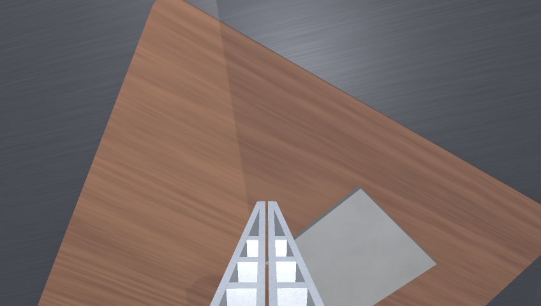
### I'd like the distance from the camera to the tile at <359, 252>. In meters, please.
About 0.282 meters

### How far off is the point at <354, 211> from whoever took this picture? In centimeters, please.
About 26.6 centimeters

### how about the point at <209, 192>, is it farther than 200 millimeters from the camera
Yes

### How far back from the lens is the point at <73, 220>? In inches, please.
About 10.8 inches

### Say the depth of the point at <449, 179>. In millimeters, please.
About 260 millimeters

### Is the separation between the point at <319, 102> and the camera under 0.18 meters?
No

